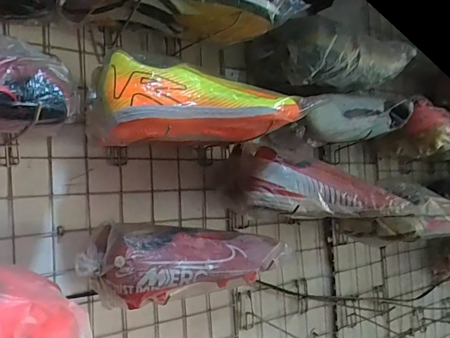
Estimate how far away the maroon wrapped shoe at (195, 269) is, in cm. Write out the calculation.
Opposite edges: (79, 253), (284, 261)
True span across the line of sight ≈ 27.0 cm
Span in pixels = √((284 − 79)² + (261 − 253)²) = 205 px
Focal length ≈ 400 px
Distance from the camera = focal length × true span / span in pixels = 400 × 27.0 / 205 = 52.7 cm
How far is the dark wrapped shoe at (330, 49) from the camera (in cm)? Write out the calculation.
Opposite edges: (244, 60), (416, 49)
True span across the line of sight ≈ 30.6 cm
Span in pixels = √((416 − 244)² + (60 − 49)²) = 172 px
Distance from the camera = focal length × true span / span in pixels = 400 × 30.6 / 172 = 71.2 cm
